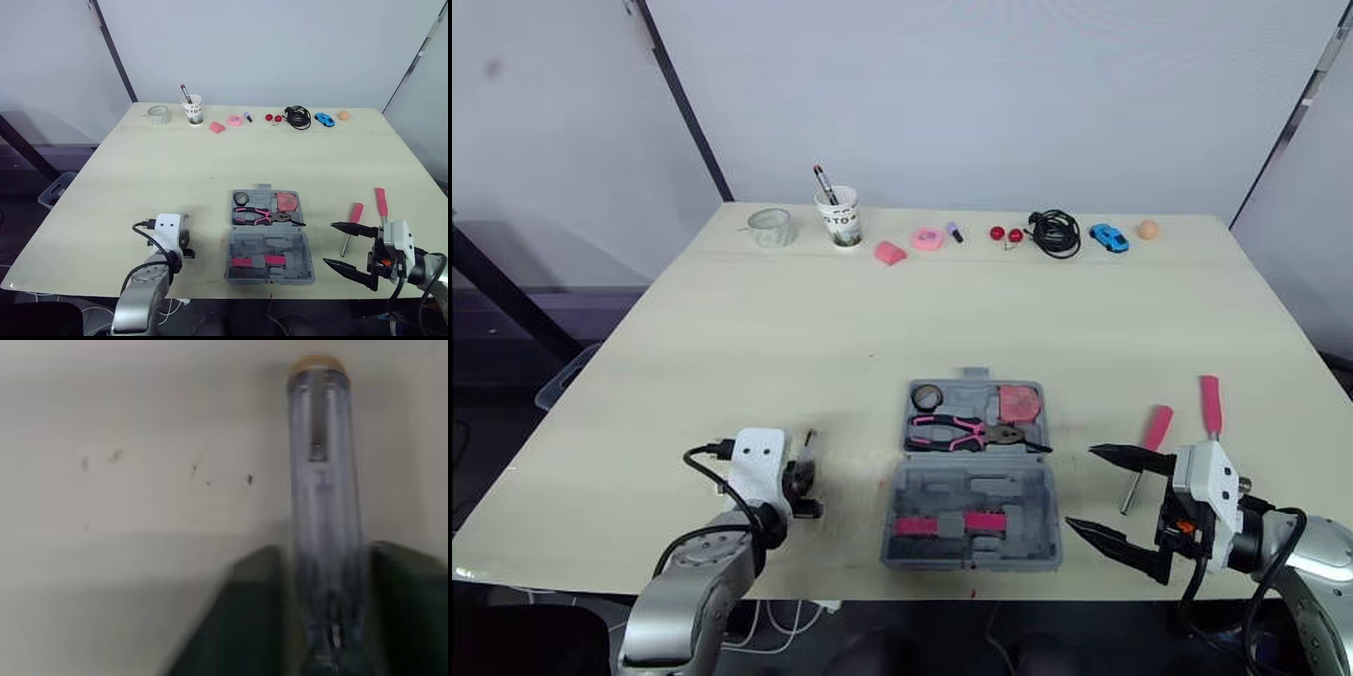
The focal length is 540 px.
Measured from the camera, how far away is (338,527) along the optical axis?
0.311 ft

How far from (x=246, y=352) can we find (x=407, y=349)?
3.6 centimetres

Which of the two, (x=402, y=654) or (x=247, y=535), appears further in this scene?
(x=247, y=535)

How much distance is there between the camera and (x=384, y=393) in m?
0.111

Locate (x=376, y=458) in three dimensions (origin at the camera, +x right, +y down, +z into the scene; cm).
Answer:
(3.1, -1.0, 10.6)

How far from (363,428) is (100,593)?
2.46 inches

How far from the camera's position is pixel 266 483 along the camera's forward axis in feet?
0.361

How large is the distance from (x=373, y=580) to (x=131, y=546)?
0.048 metres

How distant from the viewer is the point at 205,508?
0.110 metres

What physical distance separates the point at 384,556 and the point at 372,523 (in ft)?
0.052

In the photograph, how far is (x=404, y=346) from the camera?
115 millimetres

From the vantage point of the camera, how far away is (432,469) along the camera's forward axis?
104mm

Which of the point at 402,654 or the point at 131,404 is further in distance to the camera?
the point at 131,404

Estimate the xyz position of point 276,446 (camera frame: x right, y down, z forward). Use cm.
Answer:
(1.1, -1.3, 11.3)

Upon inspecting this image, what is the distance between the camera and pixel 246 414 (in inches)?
4.54

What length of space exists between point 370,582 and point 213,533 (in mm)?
33

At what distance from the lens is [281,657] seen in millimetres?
70

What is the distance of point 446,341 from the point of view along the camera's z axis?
114 millimetres

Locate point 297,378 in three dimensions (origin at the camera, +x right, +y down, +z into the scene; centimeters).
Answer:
(1.5, -2.6, 10.9)

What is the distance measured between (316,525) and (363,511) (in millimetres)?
14
